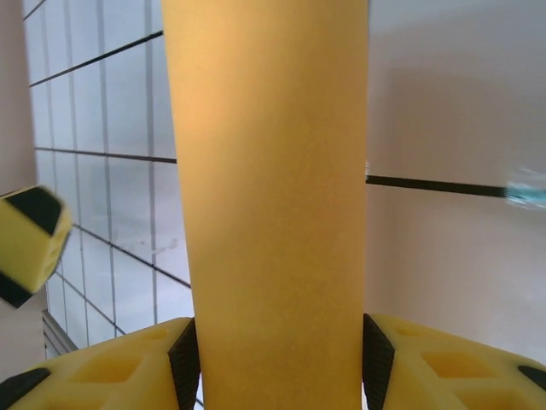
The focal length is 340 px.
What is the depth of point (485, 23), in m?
0.12
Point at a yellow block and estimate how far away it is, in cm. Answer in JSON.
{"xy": [268, 73], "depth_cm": 5.6}
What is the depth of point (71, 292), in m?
0.51
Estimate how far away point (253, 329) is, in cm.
6.5
